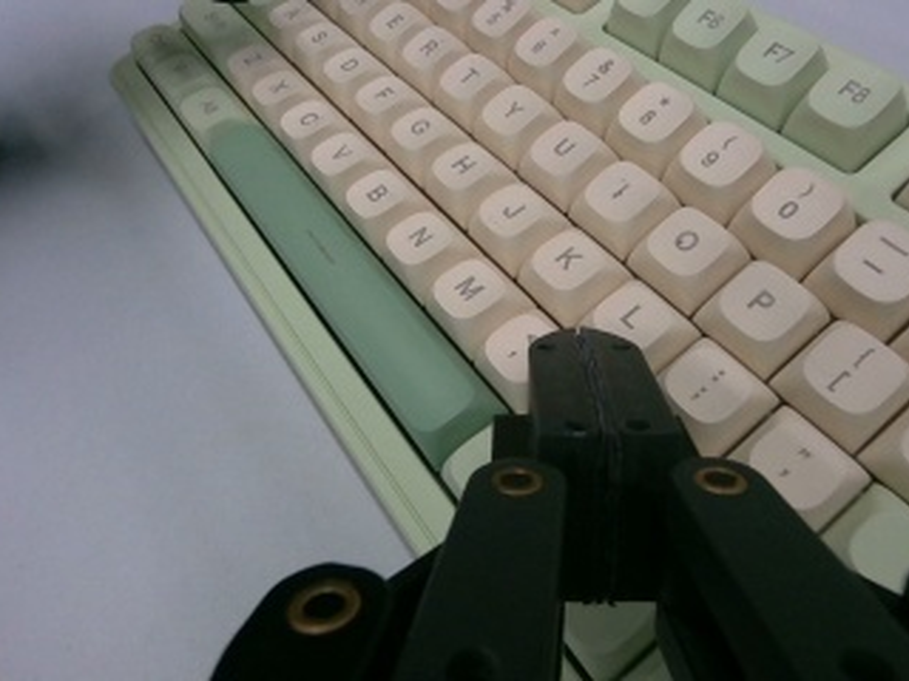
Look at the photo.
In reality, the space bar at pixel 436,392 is 1.8 centimetres wide.
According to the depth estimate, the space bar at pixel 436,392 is 11.9 centimetres from the camera.
